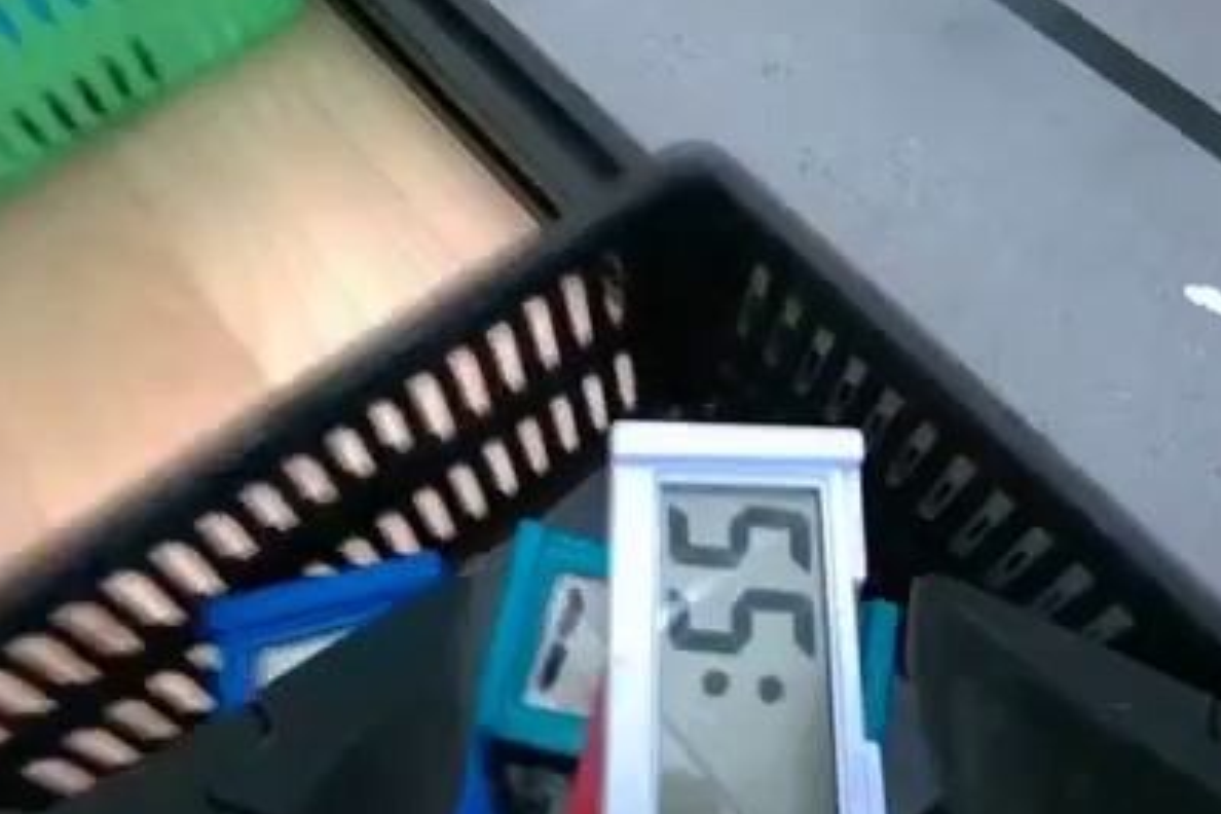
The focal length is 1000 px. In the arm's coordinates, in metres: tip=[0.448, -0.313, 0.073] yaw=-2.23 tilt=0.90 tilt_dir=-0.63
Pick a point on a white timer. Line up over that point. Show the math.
White timer: pixel (729, 655)
Where the gripper would land: (681, 675)
Error right in the image ≈ 0.006 m
Error up in the image ≈ 0.002 m
Image right, in the arm's axes = (cos(yaw), sin(yaw)) = (cos(-2.23), sin(-2.23)) = (-0.612, -0.790)
Image up, in the arm's axes = (-sin(yaw), cos(yaw)) = (0.790, -0.612)
Move = error right × image right + error up × image up = 0.006 × (-0.612, -0.790) + 0.002 × (0.790, -0.612) = (-0.002, -0.006) m
Goal = tip + move = (0.448, -0.313) + (-0.002, -0.006) = (0.446, -0.319) m
Length of the move = √((-0.002)² + (-0.006)²) = 0.006 m
Already lined up (within 0.02 m)? 0.006 < 0.02, so yes
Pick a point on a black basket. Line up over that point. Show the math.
Black basket: pixel (497, 377)
Where the gripper would land: (681, 675)
Error right in the image ≈ -0.026 m
Error up in the image ≈ 0.047 m
Image right, in the arm's axes = (cos(yaw), sin(yaw)) = (cos(-2.23), sin(-2.23)) = (-0.612, -0.790)
Image up, in the arm's axes = (-sin(yaw), cos(yaw)) = (0.790, -0.612)
Move = error right × image right + error up × image up = -0.026 × (-0.612, -0.790) + 0.047 × (0.790, -0.612) = (0.053, -0.008) m
Goal = tip + move = (0.448, -0.313) + (0.053, -0.008) = (0.501, -0.321) m
Length of the move = √(0.053² + (-0.008)²) = 0.054 m
Already lined up (within 0.02 m)? 0.054 ≥ 0.02, so no
